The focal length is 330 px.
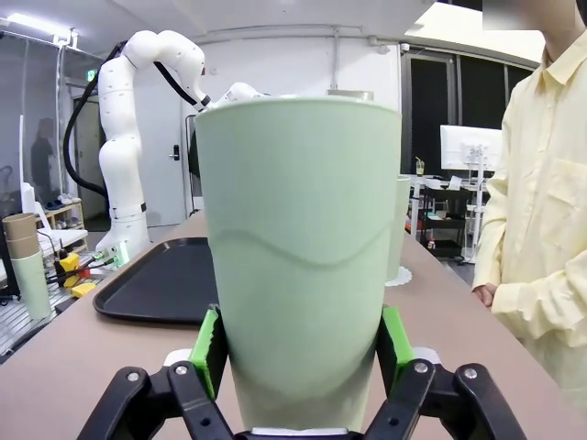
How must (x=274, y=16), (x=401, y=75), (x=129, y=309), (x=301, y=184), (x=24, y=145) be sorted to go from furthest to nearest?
1. (x=401, y=75)
2. (x=274, y=16)
3. (x=24, y=145)
4. (x=129, y=309)
5. (x=301, y=184)

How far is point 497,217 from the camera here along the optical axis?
0.645m

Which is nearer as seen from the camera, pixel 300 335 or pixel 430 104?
pixel 300 335

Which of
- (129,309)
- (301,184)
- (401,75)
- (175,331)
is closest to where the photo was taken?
(301,184)

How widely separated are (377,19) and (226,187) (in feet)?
12.905

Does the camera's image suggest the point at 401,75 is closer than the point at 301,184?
No

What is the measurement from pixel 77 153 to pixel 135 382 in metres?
5.089

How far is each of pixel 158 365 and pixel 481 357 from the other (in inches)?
13.10

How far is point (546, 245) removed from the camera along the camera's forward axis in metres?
0.451

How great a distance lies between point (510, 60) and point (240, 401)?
5.295 m

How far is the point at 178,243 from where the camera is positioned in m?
0.681

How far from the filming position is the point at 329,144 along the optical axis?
8.9 centimetres

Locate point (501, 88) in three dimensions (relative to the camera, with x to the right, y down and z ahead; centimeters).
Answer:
(296.9, -203.3, 384.2)

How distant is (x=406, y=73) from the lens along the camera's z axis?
3.835 metres

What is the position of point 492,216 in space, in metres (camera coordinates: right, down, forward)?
(0.442, -0.028, 0.658)

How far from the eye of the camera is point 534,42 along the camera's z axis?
10.864 feet

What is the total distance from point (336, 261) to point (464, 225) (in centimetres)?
302.3

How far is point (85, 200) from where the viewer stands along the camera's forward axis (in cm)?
433.0

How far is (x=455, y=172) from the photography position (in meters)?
2.941

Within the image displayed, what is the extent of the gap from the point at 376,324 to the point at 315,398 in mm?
37

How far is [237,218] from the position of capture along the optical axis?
9.9 centimetres

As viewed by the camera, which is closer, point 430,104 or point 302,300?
point 302,300

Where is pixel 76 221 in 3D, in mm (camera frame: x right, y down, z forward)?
(-2358, -83, 3032)
